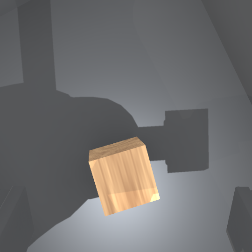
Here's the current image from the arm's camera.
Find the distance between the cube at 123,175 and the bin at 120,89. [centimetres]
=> 5.6 cm
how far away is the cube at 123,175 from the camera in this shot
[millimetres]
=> 153 mm
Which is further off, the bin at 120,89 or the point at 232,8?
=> the bin at 120,89
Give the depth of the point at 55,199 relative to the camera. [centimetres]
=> 18.2 cm
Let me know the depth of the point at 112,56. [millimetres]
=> 177 mm
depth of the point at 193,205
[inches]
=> 7.6 in
